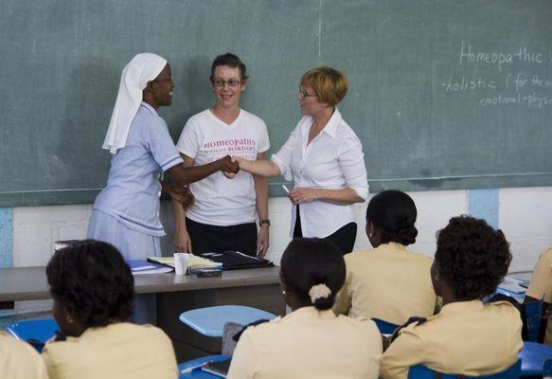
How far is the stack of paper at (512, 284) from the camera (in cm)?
394.5
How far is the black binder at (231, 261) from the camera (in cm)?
409.0
